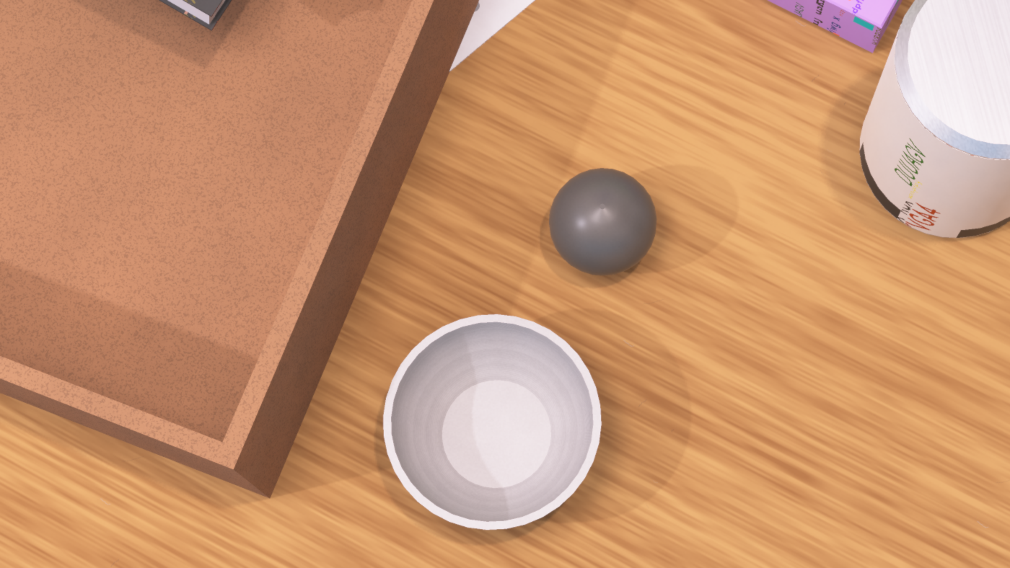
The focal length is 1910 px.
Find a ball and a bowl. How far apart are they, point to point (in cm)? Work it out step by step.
Ball: at (602, 221), depth: about 73.6 cm
Bowl: at (492, 422), depth: about 75.8 cm
Gap in the image plane: about 9.0 cm
Depth gap = 75.8 - 73.6 = 2.2 cm
Total distance = sqrt(gap in the image plane^2 + depth gap^2) = sqrt(9.0^2 + 2.2^2) = 9.3 cm
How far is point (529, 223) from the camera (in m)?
0.78
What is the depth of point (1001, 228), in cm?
77.0
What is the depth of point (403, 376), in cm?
73.6
